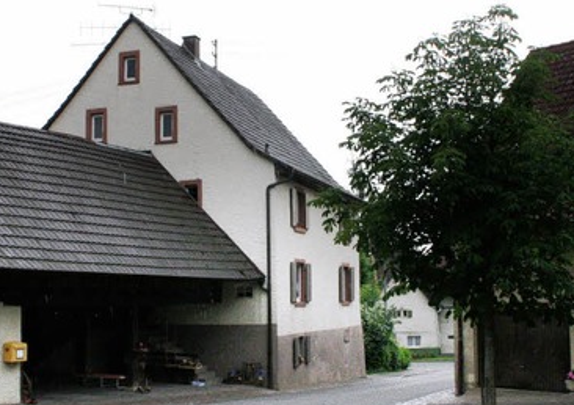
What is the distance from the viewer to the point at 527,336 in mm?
21339

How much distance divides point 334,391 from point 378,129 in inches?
593

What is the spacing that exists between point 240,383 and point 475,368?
803 cm

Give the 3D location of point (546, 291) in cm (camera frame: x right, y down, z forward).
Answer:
(374, 128, 1396)

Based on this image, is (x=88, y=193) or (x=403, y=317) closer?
(x=88, y=193)

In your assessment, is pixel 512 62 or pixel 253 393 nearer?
pixel 512 62

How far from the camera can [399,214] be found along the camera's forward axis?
1427cm

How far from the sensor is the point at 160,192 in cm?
2836

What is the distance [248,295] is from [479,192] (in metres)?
15.4

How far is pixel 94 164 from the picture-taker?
87.9 feet

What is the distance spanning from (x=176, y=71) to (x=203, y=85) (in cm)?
100

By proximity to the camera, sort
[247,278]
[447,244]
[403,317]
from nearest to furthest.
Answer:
[447,244] < [247,278] < [403,317]

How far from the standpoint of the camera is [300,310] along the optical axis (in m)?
30.2

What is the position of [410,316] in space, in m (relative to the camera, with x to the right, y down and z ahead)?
(9.25, 8.58, 72.06)

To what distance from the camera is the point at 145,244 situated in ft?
80.2

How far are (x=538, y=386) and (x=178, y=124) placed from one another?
48.0ft

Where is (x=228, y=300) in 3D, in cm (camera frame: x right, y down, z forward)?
(-178, 297, 2853)

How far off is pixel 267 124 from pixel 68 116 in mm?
7199

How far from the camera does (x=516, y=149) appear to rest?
13951 mm

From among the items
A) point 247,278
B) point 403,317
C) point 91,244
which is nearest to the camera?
point 91,244

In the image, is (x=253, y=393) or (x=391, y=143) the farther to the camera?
(x=253, y=393)

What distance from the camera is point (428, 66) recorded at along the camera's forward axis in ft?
47.3

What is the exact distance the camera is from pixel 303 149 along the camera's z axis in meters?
36.2
